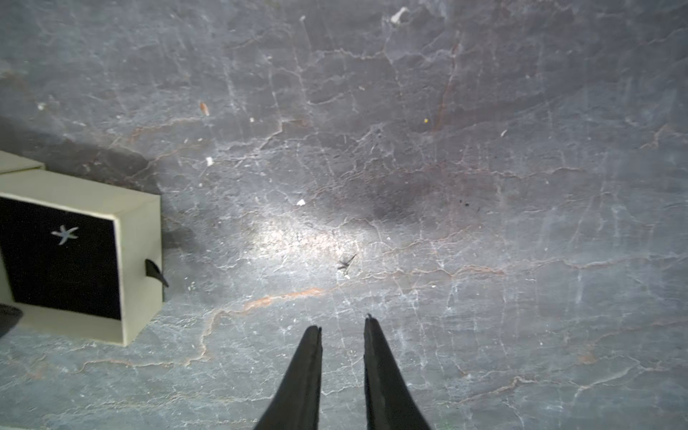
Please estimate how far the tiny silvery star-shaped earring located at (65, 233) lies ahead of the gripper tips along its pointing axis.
Roughly 4.8 centimetres.
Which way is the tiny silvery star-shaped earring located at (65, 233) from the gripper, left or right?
left
